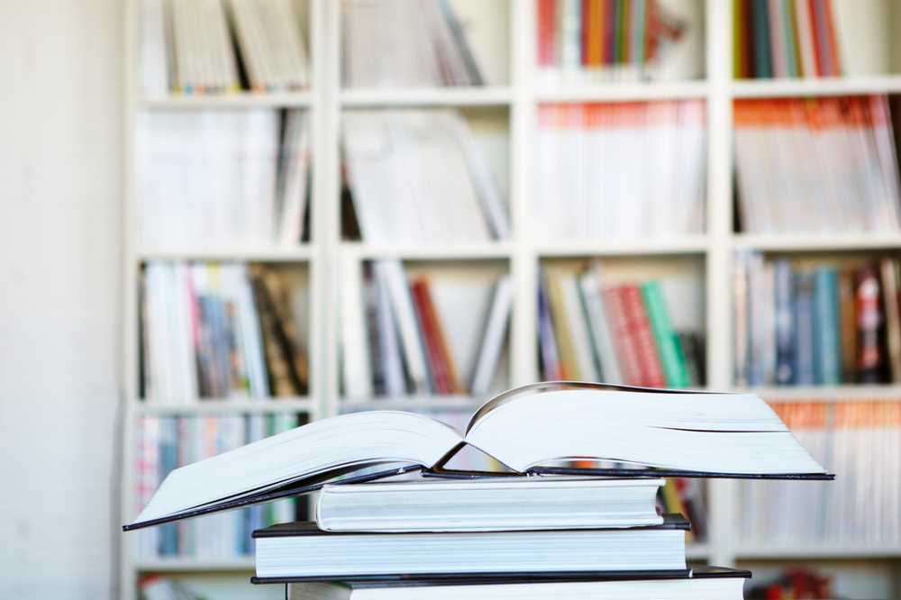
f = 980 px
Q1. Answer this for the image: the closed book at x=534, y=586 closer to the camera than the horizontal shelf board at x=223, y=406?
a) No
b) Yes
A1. b) Yes

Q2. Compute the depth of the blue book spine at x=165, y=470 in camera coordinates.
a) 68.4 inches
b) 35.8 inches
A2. a) 68.4 inches

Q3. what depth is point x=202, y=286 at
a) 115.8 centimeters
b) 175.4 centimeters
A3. b) 175.4 centimeters

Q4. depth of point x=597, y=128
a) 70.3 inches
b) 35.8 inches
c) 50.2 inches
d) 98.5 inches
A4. a) 70.3 inches

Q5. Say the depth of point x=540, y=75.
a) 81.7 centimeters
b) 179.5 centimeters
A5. b) 179.5 centimeters

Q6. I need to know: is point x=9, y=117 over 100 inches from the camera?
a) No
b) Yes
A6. a) No

